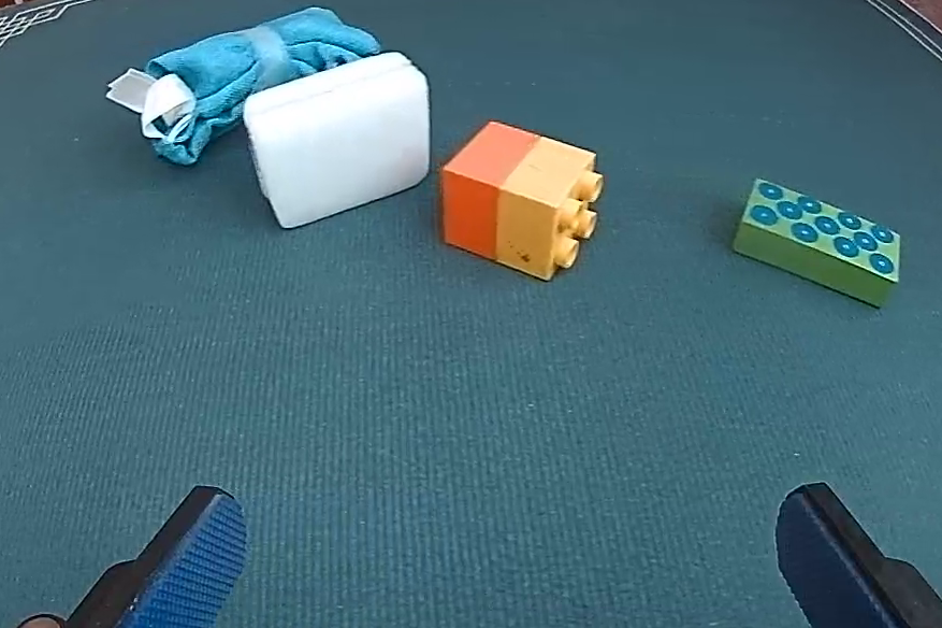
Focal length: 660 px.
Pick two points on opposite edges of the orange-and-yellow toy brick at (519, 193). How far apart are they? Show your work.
Physical size ~ 4.2 cm
Opposite edges: (497, 260), (539, 137)
Size in the image = sqrt((539 - 497)**2 + (260 - 137)**2) = 130 px
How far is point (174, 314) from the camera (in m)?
0.195
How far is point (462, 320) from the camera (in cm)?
19.9
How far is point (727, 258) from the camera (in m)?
0.224
